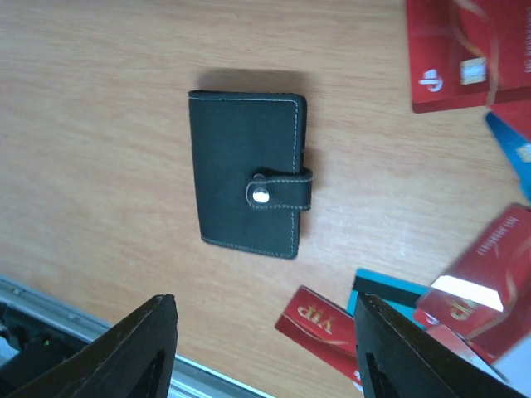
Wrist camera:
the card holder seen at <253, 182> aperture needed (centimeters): 7.7
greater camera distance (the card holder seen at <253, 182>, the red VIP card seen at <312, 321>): red VIP card
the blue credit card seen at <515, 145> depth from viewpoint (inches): 6.2
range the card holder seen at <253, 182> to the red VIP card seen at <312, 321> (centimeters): 12.4
